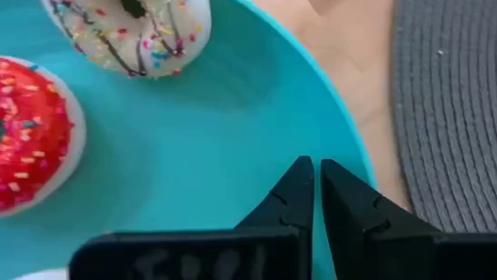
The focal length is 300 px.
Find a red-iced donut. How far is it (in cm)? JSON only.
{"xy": [33, 135], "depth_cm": 8.1}
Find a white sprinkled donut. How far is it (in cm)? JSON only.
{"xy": [127, 8], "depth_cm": 8.8}
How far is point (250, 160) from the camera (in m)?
0.112
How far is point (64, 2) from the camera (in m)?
0.081
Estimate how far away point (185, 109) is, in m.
0.110
